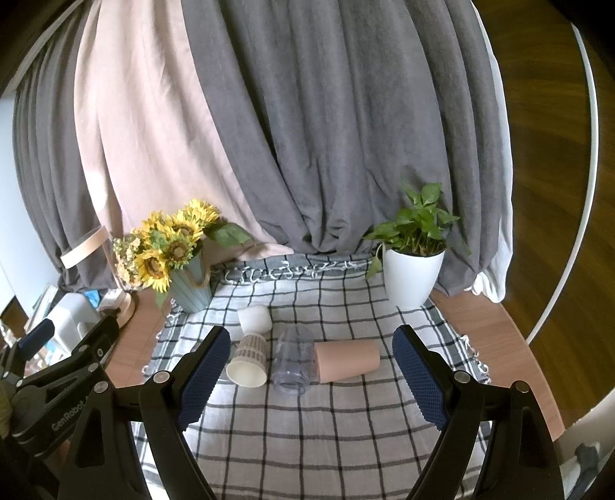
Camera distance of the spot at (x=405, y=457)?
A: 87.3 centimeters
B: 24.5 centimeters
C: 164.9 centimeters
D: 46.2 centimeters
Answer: B: 24.5 centimeters
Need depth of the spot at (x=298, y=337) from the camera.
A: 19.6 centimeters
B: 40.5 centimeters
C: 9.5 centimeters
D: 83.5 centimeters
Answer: B: 40.5 centimeters
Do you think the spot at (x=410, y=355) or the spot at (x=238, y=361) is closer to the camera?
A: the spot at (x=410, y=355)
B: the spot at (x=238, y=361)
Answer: A: the spot at (x=410, y=355)
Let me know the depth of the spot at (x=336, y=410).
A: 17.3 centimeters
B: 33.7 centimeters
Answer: B: 33.7 centimeters
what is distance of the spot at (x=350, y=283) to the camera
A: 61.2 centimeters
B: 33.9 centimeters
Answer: A: 61.2 centimeters
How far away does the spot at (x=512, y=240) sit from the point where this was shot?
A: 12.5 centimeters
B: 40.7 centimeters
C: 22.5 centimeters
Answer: B: 40.7 centimeters
